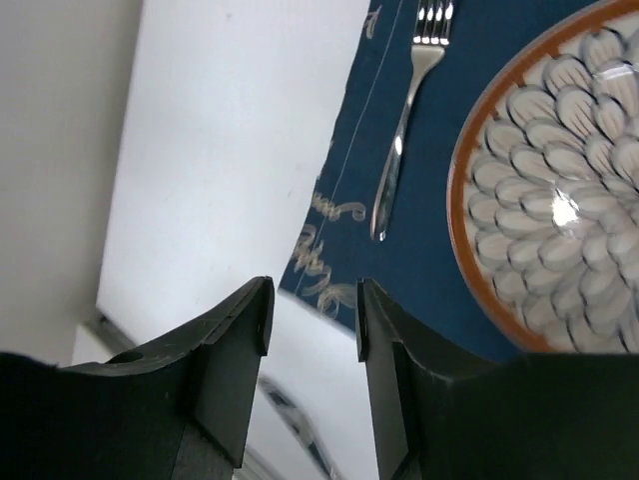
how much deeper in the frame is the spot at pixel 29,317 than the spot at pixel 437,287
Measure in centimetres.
around 24cm
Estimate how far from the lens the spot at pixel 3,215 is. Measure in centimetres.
around 46cm
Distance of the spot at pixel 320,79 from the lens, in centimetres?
around 34cm
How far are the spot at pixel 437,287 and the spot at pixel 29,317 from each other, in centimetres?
around 55cm
